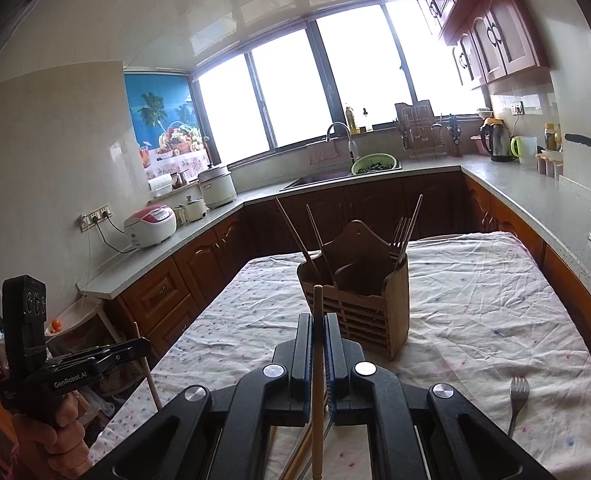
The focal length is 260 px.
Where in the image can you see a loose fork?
(518, 397)

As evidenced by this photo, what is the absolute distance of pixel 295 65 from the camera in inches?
75.59

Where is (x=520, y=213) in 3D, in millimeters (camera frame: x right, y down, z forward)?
(623, -87, 502)

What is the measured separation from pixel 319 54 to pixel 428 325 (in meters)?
2.278

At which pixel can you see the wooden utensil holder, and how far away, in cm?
(361, 302), 30.8 cm

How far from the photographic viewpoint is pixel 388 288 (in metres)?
0.279

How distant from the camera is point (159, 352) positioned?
1016mm

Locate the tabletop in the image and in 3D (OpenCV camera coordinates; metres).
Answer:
(496, 302), at (0.344, 0.103, 0.329)

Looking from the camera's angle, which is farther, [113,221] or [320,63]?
[320,63]

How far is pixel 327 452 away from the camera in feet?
0.708

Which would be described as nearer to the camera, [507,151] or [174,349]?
[174,349]

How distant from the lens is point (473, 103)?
1.466 metres

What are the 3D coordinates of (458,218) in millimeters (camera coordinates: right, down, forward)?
(937, -137, 1251)

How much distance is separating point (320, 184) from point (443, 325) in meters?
1.267

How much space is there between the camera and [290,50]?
186.5 centimetres

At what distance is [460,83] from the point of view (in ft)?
4.359

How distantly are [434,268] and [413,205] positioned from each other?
972 millimetres

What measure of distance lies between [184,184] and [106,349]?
2.040 metres

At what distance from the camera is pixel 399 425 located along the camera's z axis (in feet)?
0.152

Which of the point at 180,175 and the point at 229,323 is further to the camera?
the point at 180,175
